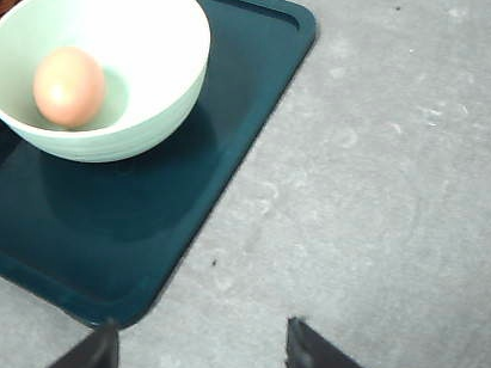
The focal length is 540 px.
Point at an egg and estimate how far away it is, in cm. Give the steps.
Position in the image: (68, 80)
Edge pixels: (34, 87), (104, 87)
Apparent size = 104 - 34 = 70 px
True size ≈ 4.1 cm
Distance from the camera = focal length · true size / apparent size = 540 · 4.1 / 70 = 31.6 cm
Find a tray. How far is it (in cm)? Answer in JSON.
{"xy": [92, 235], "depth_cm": 31.1}
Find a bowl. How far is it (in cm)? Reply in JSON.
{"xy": [146, 30], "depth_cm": 33.9}
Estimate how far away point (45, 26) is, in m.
0.33
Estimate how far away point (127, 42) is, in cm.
34.7
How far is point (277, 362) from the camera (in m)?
0.27
